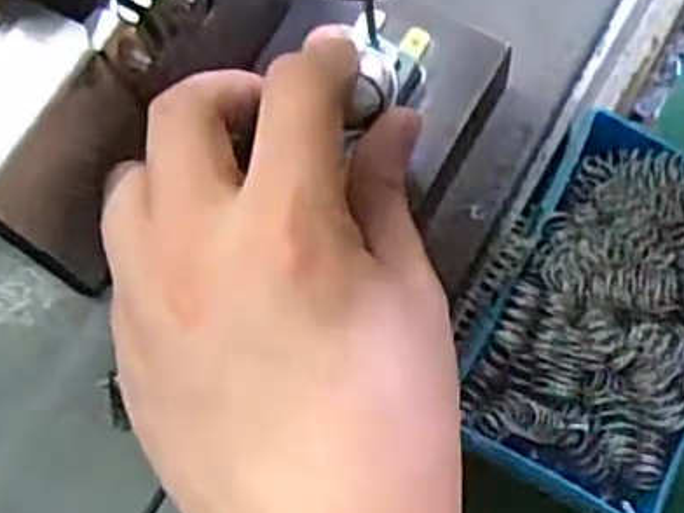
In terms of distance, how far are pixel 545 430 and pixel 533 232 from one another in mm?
59

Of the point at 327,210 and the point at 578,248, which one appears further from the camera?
the point at 578,248

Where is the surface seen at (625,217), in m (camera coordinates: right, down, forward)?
(0.087, -0.012, 0.295)

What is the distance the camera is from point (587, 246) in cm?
28.9

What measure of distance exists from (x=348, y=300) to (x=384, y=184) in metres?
0.055

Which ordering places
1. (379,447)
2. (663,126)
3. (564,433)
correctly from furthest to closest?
(663,126) > (564,433) > (379,447)

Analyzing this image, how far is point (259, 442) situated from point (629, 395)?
126 mm

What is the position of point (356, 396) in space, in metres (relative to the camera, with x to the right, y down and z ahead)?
(0.003, 0.030, 0.210)

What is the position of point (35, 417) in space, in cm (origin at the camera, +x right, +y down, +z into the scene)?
(-8.9, 4.7, 29.2)

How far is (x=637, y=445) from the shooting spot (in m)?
0.279

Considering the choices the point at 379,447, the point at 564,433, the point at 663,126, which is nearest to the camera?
the point at 379,447

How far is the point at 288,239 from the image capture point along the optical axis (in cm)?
21.0

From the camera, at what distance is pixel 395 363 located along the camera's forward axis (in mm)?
215

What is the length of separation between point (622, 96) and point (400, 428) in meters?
0.180

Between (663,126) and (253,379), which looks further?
(663,126)

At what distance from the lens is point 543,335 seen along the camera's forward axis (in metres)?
0.287

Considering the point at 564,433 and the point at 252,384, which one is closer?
the point at 252,384

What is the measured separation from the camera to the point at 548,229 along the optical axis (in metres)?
0.292

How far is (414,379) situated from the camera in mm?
216

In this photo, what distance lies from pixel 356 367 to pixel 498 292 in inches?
3.63

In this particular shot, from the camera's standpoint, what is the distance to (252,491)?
0.209 meters

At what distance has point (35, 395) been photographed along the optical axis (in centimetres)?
29.5

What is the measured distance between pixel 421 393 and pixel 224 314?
0.047m
